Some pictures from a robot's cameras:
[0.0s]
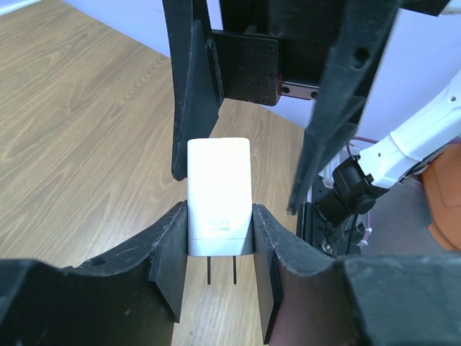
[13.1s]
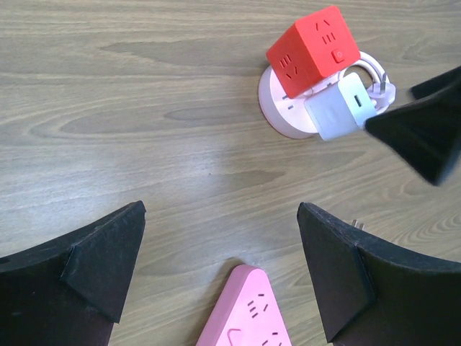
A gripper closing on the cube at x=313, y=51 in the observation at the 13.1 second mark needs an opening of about 0.058 m.
